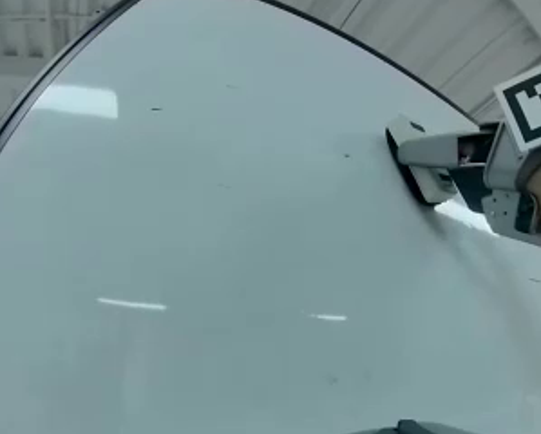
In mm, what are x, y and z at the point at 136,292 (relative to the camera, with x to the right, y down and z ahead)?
(-76, 37, 157)

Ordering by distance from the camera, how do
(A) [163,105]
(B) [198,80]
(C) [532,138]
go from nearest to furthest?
(C) [532,138]
(A) [163,105]
(B) [198,80]

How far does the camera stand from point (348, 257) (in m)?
0.204

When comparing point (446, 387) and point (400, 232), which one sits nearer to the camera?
point (446, 387)

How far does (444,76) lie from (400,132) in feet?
5.186

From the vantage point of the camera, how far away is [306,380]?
0.485 ft

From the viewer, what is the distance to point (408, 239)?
232 millimetres

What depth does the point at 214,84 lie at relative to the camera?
0.263 metres

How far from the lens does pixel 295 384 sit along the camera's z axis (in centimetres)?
14.6

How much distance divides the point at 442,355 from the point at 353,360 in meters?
0.091

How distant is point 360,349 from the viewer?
16.5cm

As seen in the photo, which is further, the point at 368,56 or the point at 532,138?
the point at 368,56

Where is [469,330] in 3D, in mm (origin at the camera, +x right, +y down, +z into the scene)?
(185, 103, 196)

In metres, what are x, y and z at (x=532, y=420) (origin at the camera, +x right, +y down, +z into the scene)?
(0.278, 0.222, 0.148)

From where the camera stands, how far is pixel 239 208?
202 mm

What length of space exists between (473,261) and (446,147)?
13.7 centimetres

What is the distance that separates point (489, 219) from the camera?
19.5 centimetres

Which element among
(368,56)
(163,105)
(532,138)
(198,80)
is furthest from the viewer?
(368,56)

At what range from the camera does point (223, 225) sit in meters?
0.192

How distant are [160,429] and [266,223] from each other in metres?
0.141

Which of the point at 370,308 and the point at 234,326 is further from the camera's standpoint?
the point at 370,308

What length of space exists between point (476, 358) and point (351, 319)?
0.145 metres

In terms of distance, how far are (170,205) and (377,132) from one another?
228 millimetres
